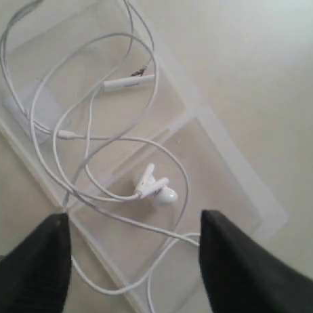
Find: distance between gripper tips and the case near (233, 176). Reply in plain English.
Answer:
The gap between the jaw tips and the case near (233, 176) is about 13.1 centimeters.
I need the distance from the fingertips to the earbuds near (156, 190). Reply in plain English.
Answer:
Measured at the fingertips, my distance to the earbuds near (156, 190) is 9.1 centimeters.
